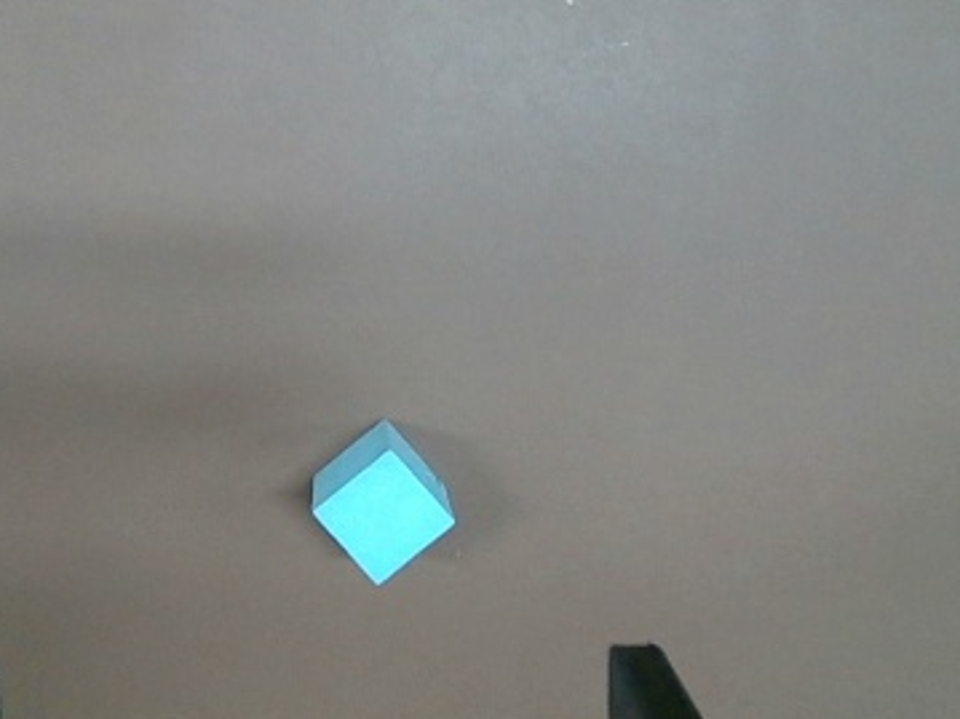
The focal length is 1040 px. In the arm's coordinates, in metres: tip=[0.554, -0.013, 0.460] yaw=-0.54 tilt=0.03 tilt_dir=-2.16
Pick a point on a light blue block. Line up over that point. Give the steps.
Light blue block: at (378, 495)
Spot straight below the gripper: (350, 267)
Offset right in the image ≈ 0.014 m
Offset up in the image ≈ -0.121 m
Image right, in the arm's axes = (cos(yaw), sin(yaw)) = (cos(-0.54), sin(-0.54)) = (0.858, -0.514)
Image up, in the arm's axes = (-sin(yaw), cos(yaw)) = (0.514, 0.858)
Move = offset right * image right + offset up * image up = 0.014 * (0.858, -0.514) + (-0.121) * (0.514, 0.858) = (-0.050, -0.111) m
Goal = tip + move = (0.554, -0.013) + (-0.050, -0.111) = (0.504, -0.124) m
Distance to move = sqrt((-0.050)^2 + (-0.111)^2) = 0.122 m
Lined up already (within 0.02 m)? 0.122 >= 0.02, so no
